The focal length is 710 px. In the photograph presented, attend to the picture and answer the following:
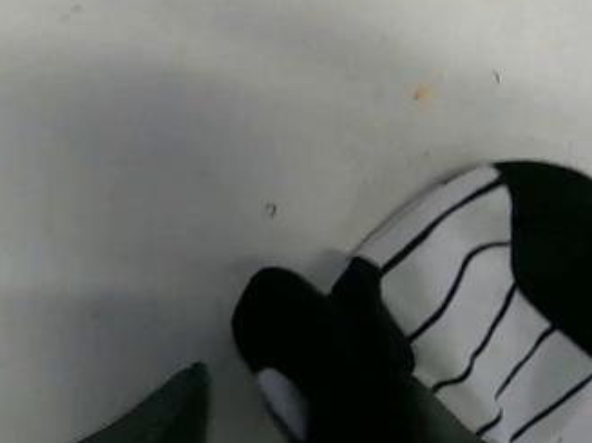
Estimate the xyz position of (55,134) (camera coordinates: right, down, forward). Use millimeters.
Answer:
(-43, -15, 131)

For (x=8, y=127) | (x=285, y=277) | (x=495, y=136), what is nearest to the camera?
(x=8, y=127)

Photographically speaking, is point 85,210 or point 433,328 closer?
point 85,210

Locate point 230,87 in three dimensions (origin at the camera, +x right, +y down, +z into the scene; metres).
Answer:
(-0.013, -0.026, 0.144)

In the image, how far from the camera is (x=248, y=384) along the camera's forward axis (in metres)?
0.157

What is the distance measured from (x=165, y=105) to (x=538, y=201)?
0.306 feet

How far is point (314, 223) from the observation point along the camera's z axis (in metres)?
0.157

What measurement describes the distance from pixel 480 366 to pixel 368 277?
4.3cm

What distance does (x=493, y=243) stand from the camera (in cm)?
17.3

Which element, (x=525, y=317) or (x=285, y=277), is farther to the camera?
(x=525, y=317)

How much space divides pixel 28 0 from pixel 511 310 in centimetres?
12.8

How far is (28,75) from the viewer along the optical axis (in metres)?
0.127

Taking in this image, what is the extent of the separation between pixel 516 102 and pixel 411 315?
2.32 inches

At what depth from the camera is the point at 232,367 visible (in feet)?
0.507

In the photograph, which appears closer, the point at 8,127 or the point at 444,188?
the point at 8,127

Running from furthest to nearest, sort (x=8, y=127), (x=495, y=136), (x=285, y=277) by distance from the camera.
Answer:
(x=495, y=136) > (x=285, y=277) > (x=8, y=127)

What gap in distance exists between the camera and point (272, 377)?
14.1 centimetres

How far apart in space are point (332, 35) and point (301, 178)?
0.098 feet

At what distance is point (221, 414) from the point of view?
155mm

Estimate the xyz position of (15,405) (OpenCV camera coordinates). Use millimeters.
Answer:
(-54, 36, 136)

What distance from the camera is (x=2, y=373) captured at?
0.439 feet

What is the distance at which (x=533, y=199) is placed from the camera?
0.173 metres

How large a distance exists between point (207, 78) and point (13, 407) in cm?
7.4
